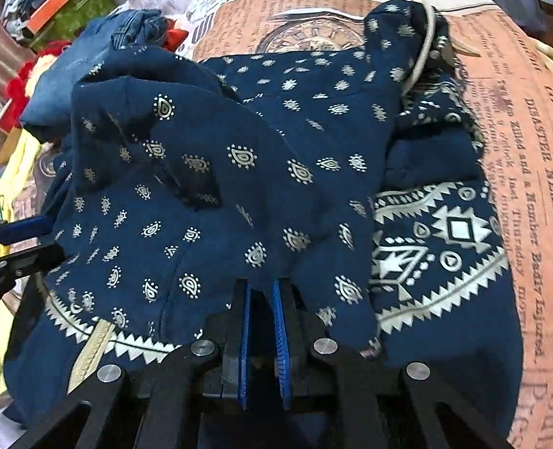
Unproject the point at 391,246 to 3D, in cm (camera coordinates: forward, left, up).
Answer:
(16.1, -6.5, -1.2)

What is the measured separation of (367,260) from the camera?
130 mm

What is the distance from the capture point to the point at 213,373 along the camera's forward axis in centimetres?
7.1

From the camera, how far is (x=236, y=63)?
242 millimetres

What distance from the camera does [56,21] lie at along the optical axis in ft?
3.24

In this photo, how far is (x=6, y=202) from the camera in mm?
381

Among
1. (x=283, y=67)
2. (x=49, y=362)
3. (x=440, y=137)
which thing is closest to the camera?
(x=49, y=362)

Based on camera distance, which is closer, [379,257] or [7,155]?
[379,257]

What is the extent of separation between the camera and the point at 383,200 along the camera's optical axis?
0.574 ft

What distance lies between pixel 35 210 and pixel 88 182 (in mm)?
295

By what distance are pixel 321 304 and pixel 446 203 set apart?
11.1 centimetres

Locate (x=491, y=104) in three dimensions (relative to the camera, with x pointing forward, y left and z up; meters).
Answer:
(0.192, -0.187, 0.100)

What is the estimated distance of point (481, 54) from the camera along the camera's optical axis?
8.39 inches

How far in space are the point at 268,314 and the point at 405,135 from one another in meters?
0.15

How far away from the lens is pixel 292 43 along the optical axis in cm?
27.5

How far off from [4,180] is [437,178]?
0.69 metres

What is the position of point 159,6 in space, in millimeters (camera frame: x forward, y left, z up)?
(508, 260, 500)

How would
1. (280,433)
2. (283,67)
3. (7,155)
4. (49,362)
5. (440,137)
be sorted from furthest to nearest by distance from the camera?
(7,155) > (283,67) > (440,137) > (49,362) > (280,433)

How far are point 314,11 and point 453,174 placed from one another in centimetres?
25.3

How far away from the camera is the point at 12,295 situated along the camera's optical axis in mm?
326

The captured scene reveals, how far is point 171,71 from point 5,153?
948mm

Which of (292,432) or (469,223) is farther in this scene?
(469,223)

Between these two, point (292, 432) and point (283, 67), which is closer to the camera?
point (292, 432)
